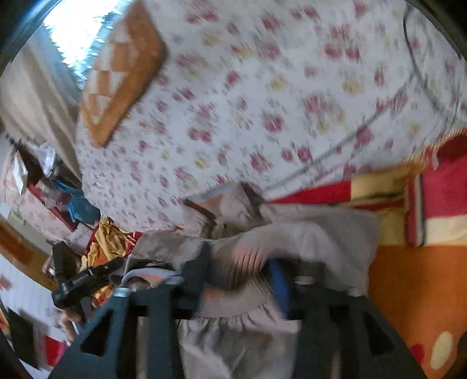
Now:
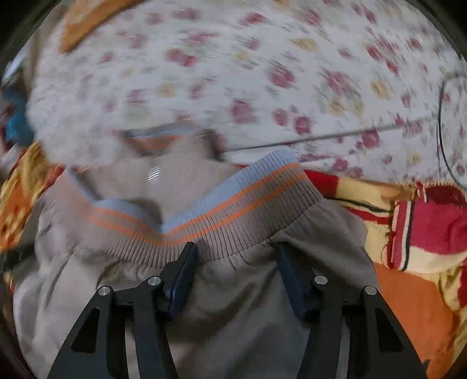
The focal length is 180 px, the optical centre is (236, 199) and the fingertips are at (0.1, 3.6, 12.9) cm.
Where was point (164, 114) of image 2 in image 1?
[207, 181]
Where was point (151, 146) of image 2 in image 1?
[208, 206]
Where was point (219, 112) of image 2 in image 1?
[244, 168]
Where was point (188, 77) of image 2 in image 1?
[211, 149]
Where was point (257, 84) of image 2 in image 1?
[259, 138]
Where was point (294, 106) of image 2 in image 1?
[293, 143]
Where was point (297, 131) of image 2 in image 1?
[302, 162]
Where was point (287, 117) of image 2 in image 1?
[291, 153]
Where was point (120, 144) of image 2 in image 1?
[184, 210]
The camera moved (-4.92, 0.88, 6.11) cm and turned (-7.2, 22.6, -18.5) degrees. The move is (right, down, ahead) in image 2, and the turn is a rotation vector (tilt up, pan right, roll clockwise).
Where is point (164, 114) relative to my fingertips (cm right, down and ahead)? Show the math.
Same point in image 1: (207, 181)
Lens distortion: too large to triangulate
Depth by eye ≈ 19.3 cm
Right of the camera ≈ -9.0 cm
Down from the camera ≈ -10.7 cm
From the fingertips = (right, down, depth) - fingertips = (-9.0, -10.7, 19.3) - (0.1, 3.6, 12.9) = (-9.1, -14.3, 6.4) cm
Would the fingertips close on that exact spot? no
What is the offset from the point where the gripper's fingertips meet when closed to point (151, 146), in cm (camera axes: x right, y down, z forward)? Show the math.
Same point in image 1: (208, 206)
Lens distortion: too large to triangulate
Depth by eye ≈ 20.3 cm
Right of the camera ≈ -10.8 cm
Down from the camera ≈ -6.7 cm
From the fingertips = (right, down, depth) - fingertips = (-10.8, -6.7, 20.3) - (0.1, 3.6, 12.9) = (-10.9, -10.3, 7.4) cm
Would the fingertips close on that exact spot? no
